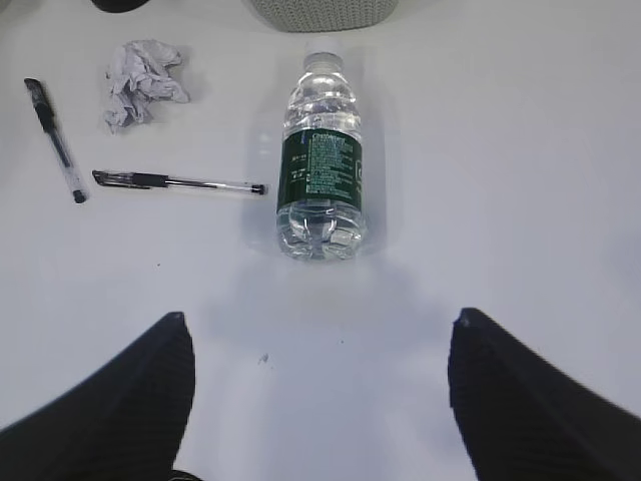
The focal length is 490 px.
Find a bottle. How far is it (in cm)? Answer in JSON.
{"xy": [318, 214], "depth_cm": 32.5}
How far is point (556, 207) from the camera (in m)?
0.36
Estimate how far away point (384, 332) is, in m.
0.35
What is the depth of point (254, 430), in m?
0.34
